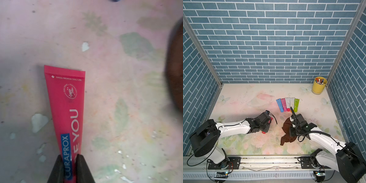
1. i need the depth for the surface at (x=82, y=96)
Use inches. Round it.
The image puts the surface at (x=82, y=96) at a depth of 4 inches.
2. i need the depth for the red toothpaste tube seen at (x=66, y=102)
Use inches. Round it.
The image puts the red toothpaste tube seen at (x=66, y=102) at a depth of 4 inches.
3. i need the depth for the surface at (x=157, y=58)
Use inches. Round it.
The image puts the surface at (x=157, y=58) at a depth of 6 inches.
